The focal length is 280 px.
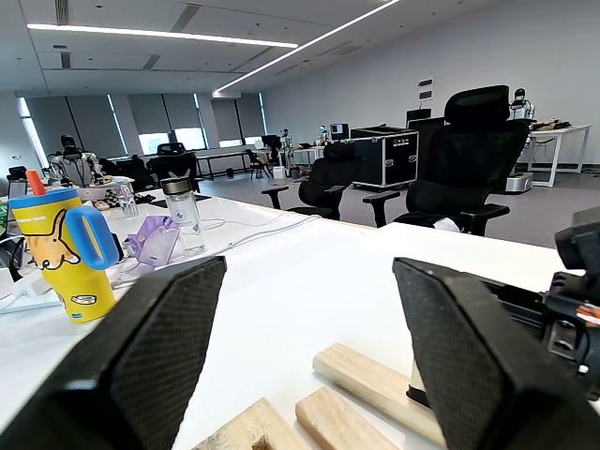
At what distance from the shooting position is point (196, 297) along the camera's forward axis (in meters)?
0.078

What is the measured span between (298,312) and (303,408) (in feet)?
0.584

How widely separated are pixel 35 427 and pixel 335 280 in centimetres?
46.9

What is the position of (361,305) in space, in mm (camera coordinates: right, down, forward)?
(82, 90, 422)

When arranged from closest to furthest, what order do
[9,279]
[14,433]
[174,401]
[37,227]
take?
[14,433], [174,401], [37,227], [9,279]

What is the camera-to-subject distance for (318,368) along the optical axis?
305mm

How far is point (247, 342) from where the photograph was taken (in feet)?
1.220

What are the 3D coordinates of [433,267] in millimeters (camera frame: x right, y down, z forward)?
(36, 7, 81)

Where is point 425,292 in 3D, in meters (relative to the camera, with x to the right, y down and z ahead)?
(0.032, 0.013, 0.077)

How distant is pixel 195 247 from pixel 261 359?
1.491ft

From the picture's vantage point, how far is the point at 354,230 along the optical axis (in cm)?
73.9

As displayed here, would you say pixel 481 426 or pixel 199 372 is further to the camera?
pixel 199 372

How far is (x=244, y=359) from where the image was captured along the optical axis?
0.342 meters

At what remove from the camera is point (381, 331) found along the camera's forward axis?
362 mm

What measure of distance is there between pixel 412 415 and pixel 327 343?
13.8 centimetres

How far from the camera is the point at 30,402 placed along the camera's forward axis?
0.043 meters

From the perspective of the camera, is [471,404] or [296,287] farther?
[296,287]

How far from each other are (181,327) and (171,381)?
0.012 m

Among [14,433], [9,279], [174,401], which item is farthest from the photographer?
[9,279]

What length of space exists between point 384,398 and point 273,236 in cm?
56.4

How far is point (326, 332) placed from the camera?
373 millimetres

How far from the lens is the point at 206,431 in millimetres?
259

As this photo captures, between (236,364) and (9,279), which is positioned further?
(9,279)
